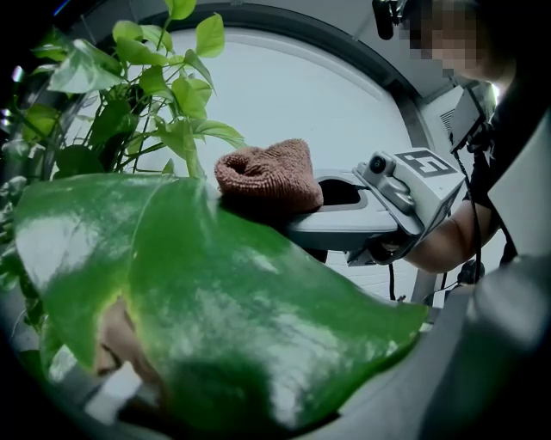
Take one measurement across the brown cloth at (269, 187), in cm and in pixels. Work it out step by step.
Real size: about 4.0 cm
Opposite edges: (260, 147), (276, 216)
Apparent size = sqrt((276 - 260)^2 + (216 - 147)^2) = 71 px
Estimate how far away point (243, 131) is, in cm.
54.1
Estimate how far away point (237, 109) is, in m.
0.54
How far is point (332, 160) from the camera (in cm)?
64.0
